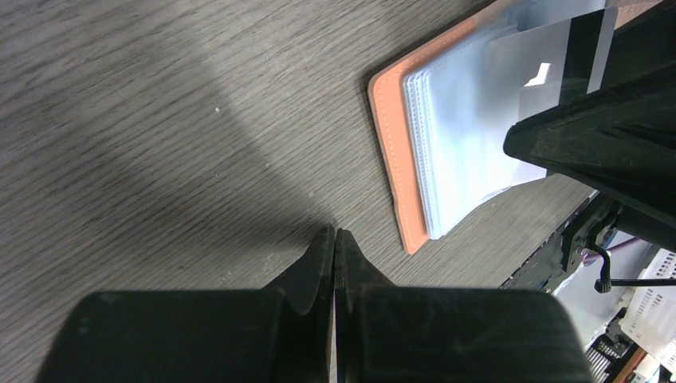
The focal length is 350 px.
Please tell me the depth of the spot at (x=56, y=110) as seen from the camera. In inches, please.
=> About 3.3 inches.
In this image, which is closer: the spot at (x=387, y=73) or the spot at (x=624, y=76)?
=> The spot at (x=387, y=73).
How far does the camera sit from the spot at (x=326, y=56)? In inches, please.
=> About 4.6 inches.
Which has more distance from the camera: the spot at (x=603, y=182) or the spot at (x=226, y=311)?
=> The spot at (x=603, y=182).
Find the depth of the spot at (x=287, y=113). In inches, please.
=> About 4.6 inches.
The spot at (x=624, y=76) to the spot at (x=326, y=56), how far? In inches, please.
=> About 5.4 inches.
